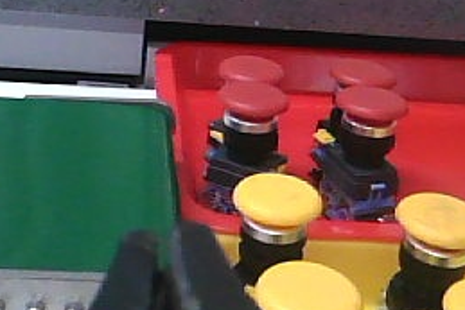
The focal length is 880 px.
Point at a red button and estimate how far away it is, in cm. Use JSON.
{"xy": [252, 103], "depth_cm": 46.0}
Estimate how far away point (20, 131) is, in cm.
42.9
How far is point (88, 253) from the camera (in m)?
0.339
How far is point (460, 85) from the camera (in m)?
0.657
